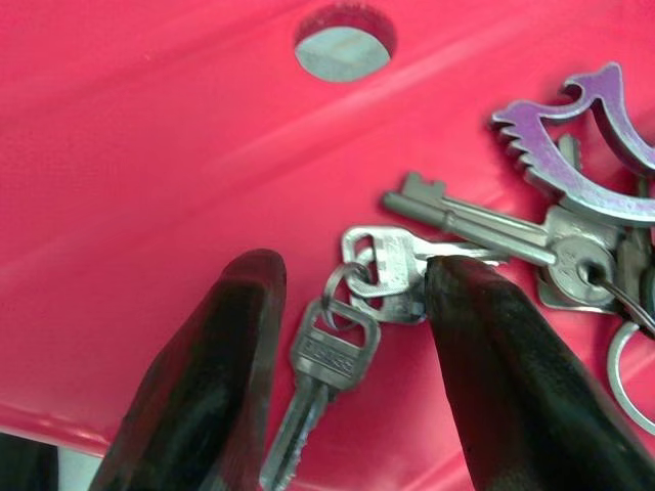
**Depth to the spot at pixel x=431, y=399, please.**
The camera sees the spot at pixel x=431, y=399 at a depth of 101 millimeters.

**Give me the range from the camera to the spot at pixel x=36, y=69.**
As far as I can tell, the spot at pixel x=36, y=69 is 114 millimeters from the camera.

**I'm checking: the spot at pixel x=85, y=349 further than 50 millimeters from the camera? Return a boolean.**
True

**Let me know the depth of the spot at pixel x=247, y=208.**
The range from the camera to the spot at pixel x=247, y=208 is 108 millimeters.

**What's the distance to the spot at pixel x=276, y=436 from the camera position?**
As far as I can tell, the spot at pixel x=276, y=436 is 96 millimeters from the camera.

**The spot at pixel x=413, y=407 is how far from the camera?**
The picture puts the spot at pixel x=413, y=407 at a depth of 100 millimeters.

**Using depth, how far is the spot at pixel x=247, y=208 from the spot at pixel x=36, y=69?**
The segment joining the spot at pixel x=247, y=208 and the spot at pixel x=36, y=69 has a length of 71 millimeters.

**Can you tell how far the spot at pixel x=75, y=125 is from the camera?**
The depth at the spot at pixel x=75, y=125 is 111 millimeters.

